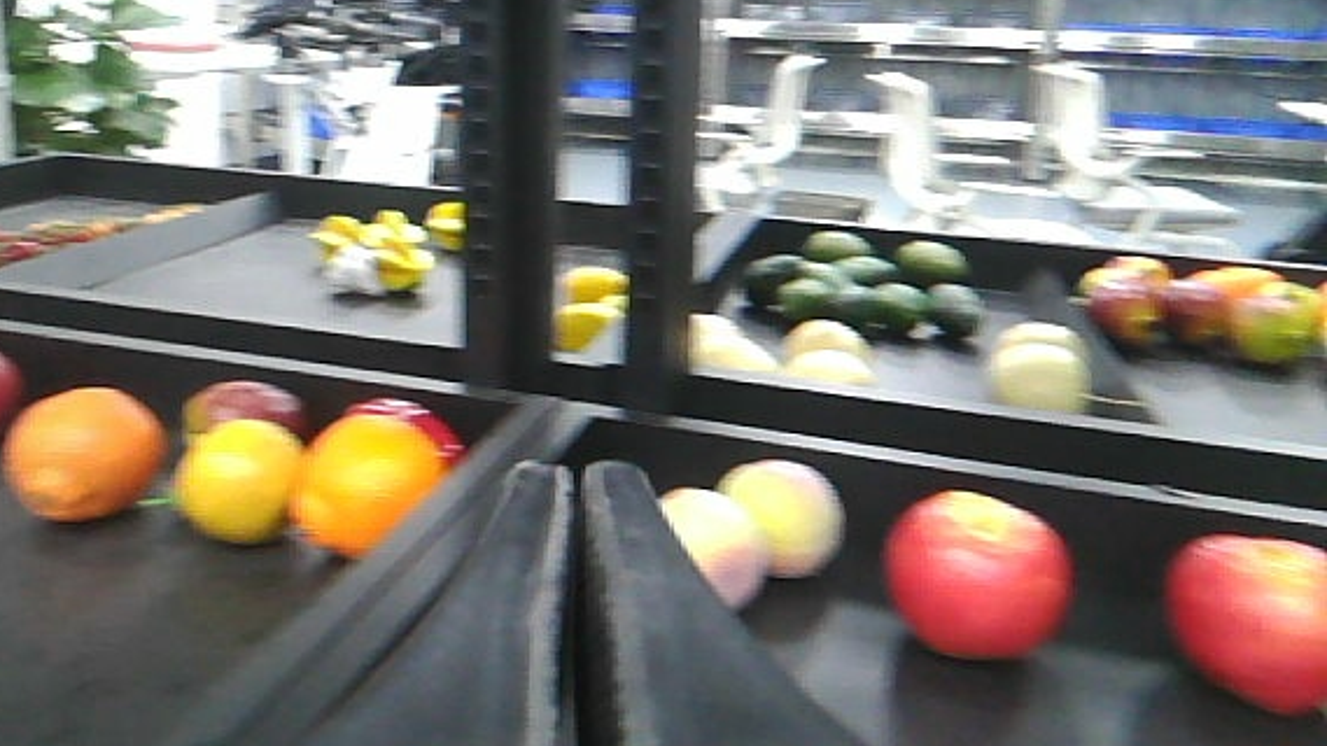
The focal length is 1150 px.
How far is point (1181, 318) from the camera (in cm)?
126.9
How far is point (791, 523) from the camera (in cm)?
73.2
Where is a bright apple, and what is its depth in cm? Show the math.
Location: (1246, 595)
Opposite edges: (1246, 537), (1246, 700)
Span in pixels = 700 - 537 = 163 px
Actual span ≈ 8.7 cm
Depth = focal length * actual span / span in pixels = 1150 * 8.7 / 163 = 61.4 cm
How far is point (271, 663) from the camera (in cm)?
53.0
